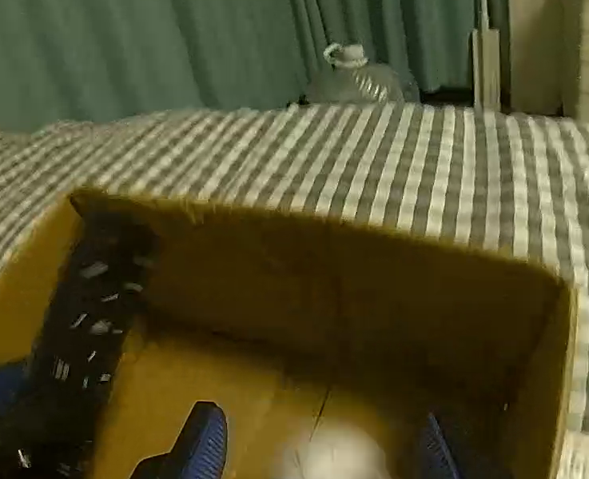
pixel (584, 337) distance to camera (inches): 9.1
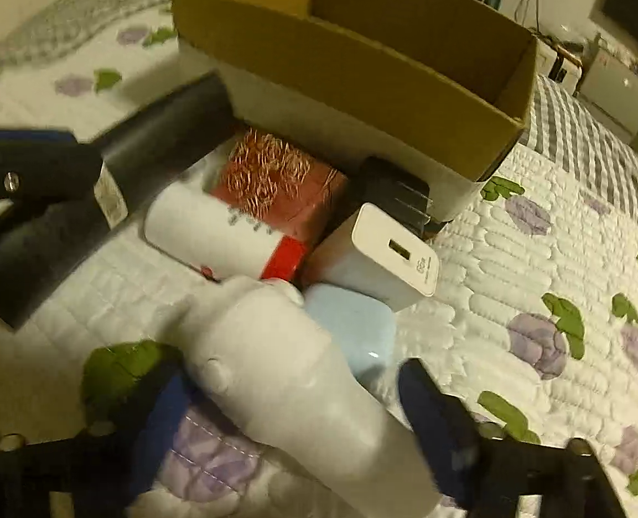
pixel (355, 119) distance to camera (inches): 6.7
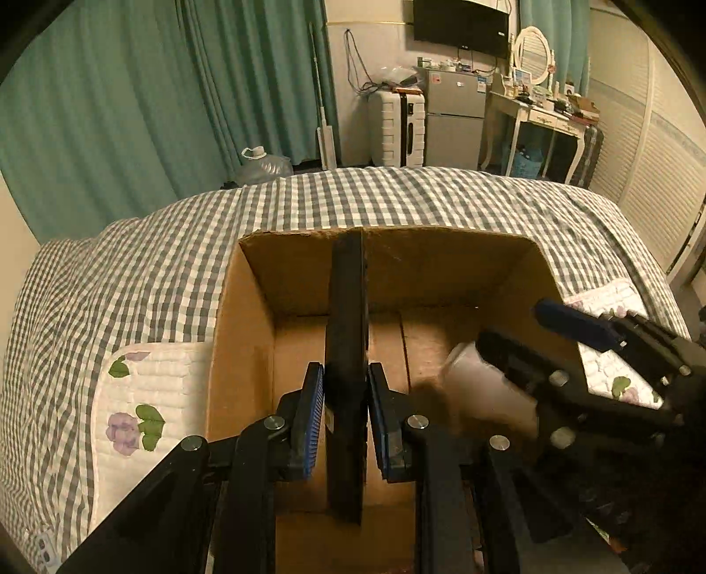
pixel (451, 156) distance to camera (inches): 59.8
